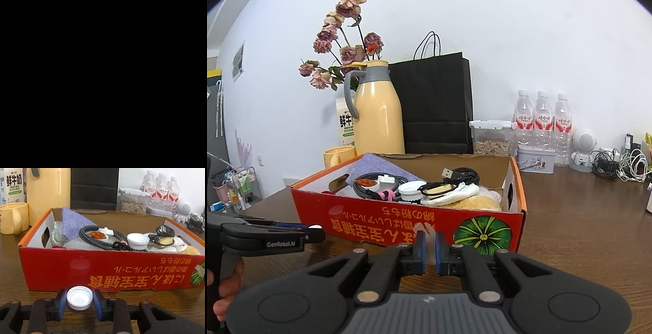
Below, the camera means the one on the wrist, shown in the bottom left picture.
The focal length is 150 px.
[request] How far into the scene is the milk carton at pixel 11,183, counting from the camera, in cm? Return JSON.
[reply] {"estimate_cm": 40.7}
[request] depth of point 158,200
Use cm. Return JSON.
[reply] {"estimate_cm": 61.6}
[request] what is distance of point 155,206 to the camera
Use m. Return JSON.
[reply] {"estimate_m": 0.625}
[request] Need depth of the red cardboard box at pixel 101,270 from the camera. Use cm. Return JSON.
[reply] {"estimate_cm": 18.4}
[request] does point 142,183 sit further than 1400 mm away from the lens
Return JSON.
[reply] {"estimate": false}
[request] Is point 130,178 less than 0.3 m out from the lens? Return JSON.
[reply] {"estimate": false}
